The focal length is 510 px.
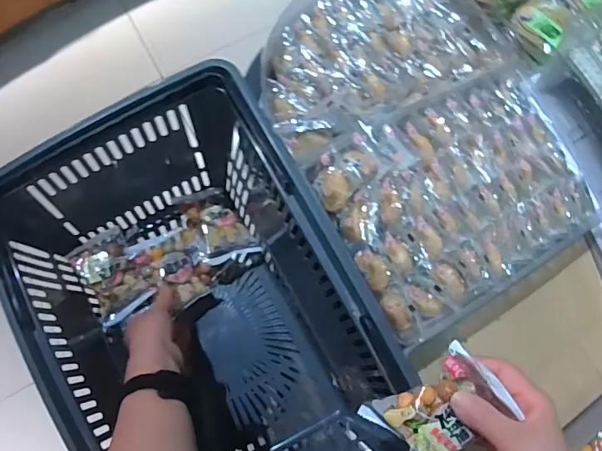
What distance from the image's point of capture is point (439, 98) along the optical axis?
20.58 inches

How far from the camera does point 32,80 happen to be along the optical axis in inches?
50.99

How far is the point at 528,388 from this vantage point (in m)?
0.364

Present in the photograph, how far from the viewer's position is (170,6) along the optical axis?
138.1 cm

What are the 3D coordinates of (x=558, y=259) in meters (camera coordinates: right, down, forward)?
(0.299, 0.035, 0.544)

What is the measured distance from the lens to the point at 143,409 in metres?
0.407

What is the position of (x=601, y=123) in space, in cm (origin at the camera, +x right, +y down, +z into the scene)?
(36.1, -13.0, 53.6)

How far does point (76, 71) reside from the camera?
1.312 metres

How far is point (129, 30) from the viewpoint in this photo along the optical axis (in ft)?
4.473

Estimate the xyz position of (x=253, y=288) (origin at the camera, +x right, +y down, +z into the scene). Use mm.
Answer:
(-65, 86, 697)

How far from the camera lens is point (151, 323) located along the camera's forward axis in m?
0.524

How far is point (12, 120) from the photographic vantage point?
4.158 feet
